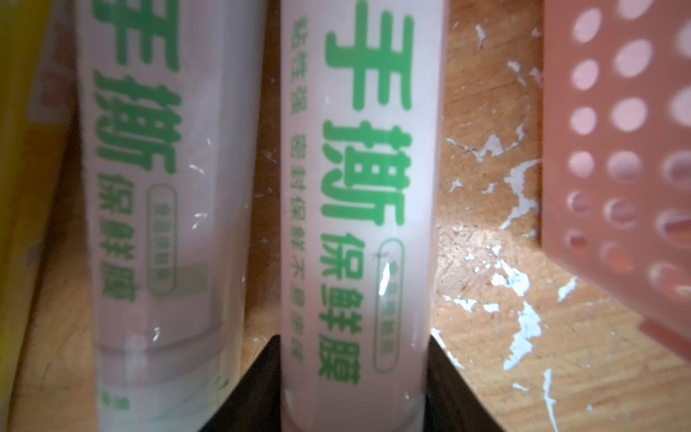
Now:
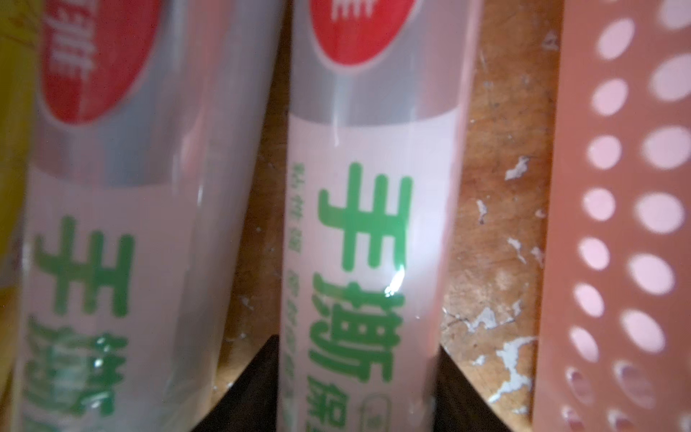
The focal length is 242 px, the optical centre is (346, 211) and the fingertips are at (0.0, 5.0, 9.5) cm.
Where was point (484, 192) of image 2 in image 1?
[482, 15]
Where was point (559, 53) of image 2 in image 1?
out of view
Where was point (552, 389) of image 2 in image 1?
[557, 209]
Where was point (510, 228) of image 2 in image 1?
[509, 50]
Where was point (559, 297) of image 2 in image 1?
[558, 118]
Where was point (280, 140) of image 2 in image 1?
out of view
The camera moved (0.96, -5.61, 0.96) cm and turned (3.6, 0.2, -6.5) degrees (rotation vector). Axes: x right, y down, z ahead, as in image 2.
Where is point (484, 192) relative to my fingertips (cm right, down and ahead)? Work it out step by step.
Same point in image 1: (482, 15)
Lens distortion: small
Corrected for the turn = (482, 15) rotated by (-3.6, -0.2, 6.5) degrees = (494, 55)
Shift in y = 55 - 192 = -137 px
Pixels from centre = 55 - 211 = -156 px
Depth = (focal length * move down - pixels from centre * move ahead) / shift = (242 * (-5.61) - (-156) * 0.96) / (-137) = (-1357.62 - (-149.76)) / (-137) = -1207.86 / (-137) = 8.8 cm
Right of the camera = (x - centre x) * depth / focal length = (484 - 346) * 8.8 / 242 = 5.0 cm
Down from the camera = (y - centre y) * depth / focal length = (192 - 211) * 8.8 / 242 = -0.7 cm
From the fingertips = (right, down, depth) - fingertips = (5.0, -0.7, 8.8) - (0.0, 5.0, 9.5) = (5.0, -5.7, -0.7) cm
Between the fingers? no
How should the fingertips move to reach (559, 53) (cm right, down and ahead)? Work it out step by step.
Same point in image 1: out of view, so can't triangulate
Depth ≈ 8.9 cm
Right of the camera ≈ 7.8 cm
Down from the camera ≈ -5.5 cm
From the fingertips = (right, down, depth) - fingertips = (7.8, -5.5, 8.9) - (0.0, 5.0, 9.5) = (7.8, -10.5, -0.6) cm
Between the fingers? no
